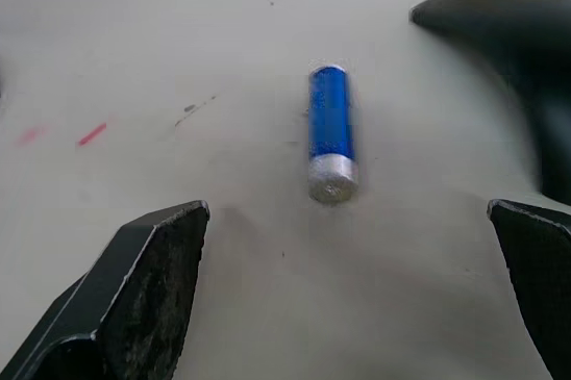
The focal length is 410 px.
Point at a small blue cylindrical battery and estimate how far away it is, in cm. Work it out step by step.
Location: (332, 166)
Edge pixels: (311, 134), (351, 134)
Size in the image = 351 - 311 = 40 px
Actual size ≈ 1.2 cm
Distance from the camera = focal length * actual size / size in the image = 410 * 1.2 / 40 = 12.3 cm
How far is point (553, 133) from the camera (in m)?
0.115
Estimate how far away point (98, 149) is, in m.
0.126
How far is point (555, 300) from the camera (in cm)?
7.3
